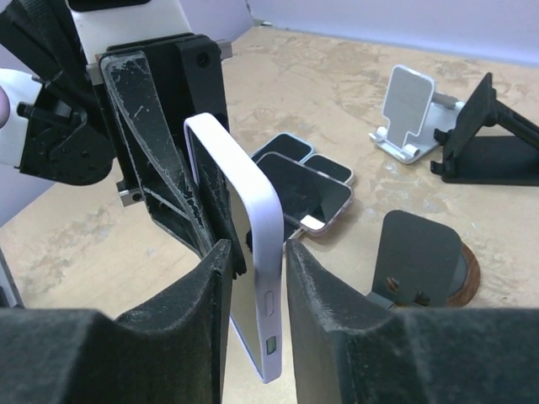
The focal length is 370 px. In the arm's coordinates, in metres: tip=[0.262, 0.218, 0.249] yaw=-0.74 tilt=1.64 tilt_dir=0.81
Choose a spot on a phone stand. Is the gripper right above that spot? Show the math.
Phone stand: pixel (420, 111)
Where the gripper would land: (353, 401)
Offset right in the image ≈ 0.133 m
Offset up in the image ≈ 0.271 m
Image right, in the arm's axes = (cos(yaw), sin(yaw)) = (cos(-0.74), sin(-0.74)) = (0.738, -0.674)
Image up, in the arm's axes = (-sin(yaw), cos(yaw)) = (0.674, 0.738)
Move = offset right × image right + offset up × image up = 0.133 × (0.738, -0.674) + 0.271 × (0.674, 0.738) = (0.281, 0.110) m
Target = tip + move = (0.262, 0.218) + (0.281, 0.110) = (0.543, 0.328) m
Distance to move = √(0.281² + 0.110²) = 0.302 m
Lined up (within 0.02 m)? 0.302 ≥ 0.02, so no
